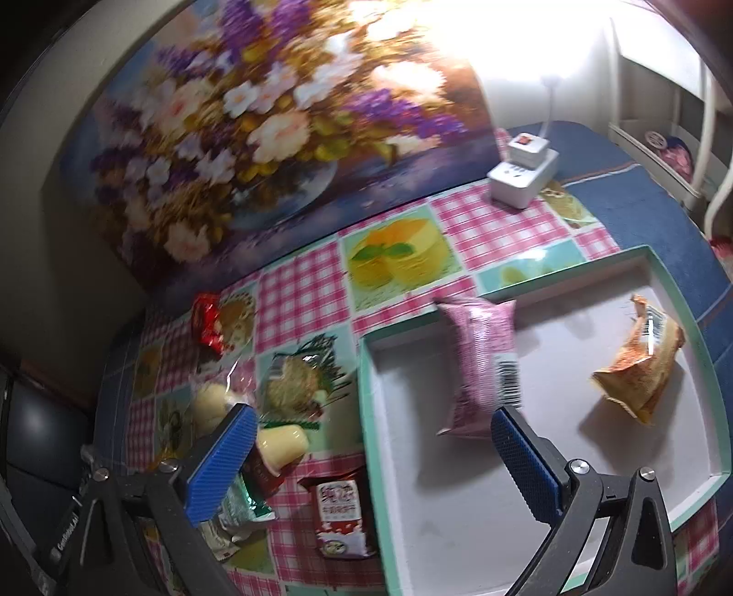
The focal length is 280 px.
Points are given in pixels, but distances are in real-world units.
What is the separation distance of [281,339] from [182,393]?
194mm

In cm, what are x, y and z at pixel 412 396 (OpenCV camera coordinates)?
(3.4, 5.9, 22.0)

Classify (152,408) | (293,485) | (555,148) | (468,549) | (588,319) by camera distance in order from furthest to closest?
(152,408), (555,148), (293,485), (588,319), (468,549)

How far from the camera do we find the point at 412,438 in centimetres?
20.4

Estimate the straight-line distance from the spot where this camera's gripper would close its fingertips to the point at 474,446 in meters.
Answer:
0.107

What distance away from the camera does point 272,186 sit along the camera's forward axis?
303 millimetres

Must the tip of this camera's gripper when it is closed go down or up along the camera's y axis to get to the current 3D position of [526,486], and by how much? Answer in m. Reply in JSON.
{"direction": "down", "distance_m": 0.018}

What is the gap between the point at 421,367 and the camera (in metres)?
0.228

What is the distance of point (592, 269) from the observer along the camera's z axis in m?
0.184

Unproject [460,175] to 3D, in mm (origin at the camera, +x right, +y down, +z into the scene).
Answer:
(112, -184, 306)

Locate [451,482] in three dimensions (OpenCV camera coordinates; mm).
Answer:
(59, 116, 176)

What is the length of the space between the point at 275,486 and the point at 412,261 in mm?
261

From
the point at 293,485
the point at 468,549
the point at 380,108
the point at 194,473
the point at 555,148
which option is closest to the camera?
the point at 194,473

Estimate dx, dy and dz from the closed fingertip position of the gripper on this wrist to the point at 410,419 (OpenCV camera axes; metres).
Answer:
(0.030, 0.040, 0.082)

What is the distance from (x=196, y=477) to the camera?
60 millimetres

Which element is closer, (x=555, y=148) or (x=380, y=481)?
(x=380, y=481)

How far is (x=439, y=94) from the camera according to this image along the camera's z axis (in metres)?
0.234

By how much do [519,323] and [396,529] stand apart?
0.627 ft

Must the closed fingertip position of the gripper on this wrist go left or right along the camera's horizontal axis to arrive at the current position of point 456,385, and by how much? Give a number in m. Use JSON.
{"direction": "right", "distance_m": 0.056}

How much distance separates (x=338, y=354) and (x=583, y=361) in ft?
0.721

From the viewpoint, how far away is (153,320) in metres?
0.479

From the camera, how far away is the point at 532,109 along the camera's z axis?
0.318m

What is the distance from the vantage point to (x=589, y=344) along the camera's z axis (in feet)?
0.587

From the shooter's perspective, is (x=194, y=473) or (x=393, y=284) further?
(x=393, y=284)

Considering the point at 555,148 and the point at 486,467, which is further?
the point at 555,148

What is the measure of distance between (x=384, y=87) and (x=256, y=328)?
32.2 cm

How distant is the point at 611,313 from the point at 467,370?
0.500 feet
